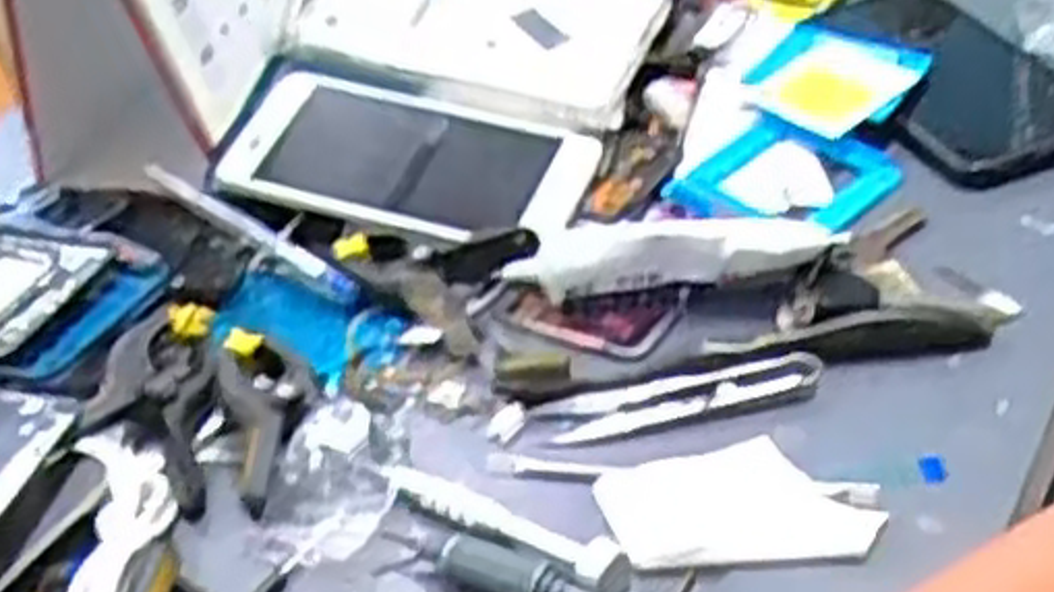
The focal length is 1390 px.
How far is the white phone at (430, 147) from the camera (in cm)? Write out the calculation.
Edge pixels: (238, 128), (578, 207)
Actual span across the line of sight ~ 15.5 cm
Span in the image = sqrt((578 - 238)**2 + (207 - 128)**2) = 349 px
Depth = focal length * actual span / span in the image = 1390 * 15.5 / 349 = 61.7 cm
